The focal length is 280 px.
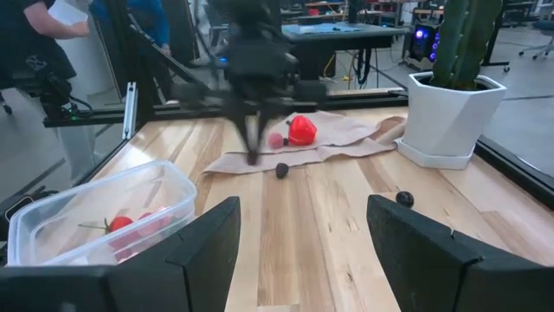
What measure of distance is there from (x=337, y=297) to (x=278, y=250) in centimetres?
9.1

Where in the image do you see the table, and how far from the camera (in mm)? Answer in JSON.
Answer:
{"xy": [299, 221], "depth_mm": 395}

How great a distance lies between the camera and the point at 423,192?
439 mm

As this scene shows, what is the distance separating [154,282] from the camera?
47 mm

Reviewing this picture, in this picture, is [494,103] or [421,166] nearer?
[494,103]

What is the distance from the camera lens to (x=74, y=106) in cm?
79.3

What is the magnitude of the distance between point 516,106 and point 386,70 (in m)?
2.06

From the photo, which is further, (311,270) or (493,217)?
(493,217)

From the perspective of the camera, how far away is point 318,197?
0.44 metres

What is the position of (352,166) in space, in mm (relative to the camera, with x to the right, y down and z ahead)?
(138, 17, 514)

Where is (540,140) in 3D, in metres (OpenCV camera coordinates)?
(2.216, -0.139, 2.339)

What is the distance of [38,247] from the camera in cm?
30.4

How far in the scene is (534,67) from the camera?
424.8 cm

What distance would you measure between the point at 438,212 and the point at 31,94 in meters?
0.96

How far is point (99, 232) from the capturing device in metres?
0.38

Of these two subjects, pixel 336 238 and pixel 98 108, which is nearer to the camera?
pixel 336 238

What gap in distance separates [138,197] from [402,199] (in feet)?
1.23

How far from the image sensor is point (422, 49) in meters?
4.86
